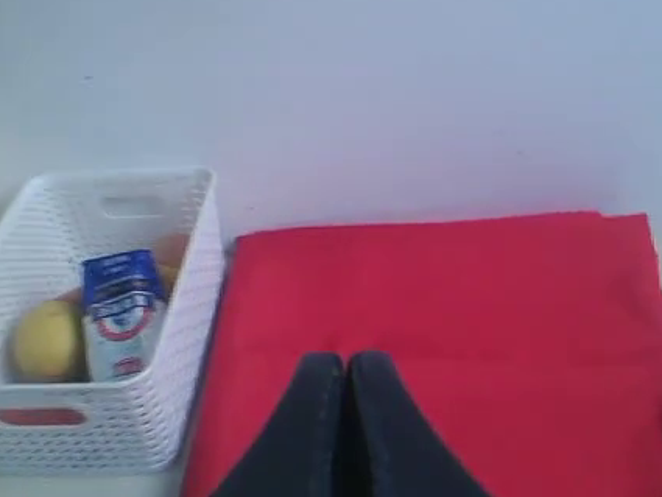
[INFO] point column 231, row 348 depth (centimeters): 52.6
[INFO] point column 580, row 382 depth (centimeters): 47.7
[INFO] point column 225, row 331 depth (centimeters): 54.0
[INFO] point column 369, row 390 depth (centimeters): 10.3
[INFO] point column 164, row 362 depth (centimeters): 44.6
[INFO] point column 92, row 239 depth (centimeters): 61.7
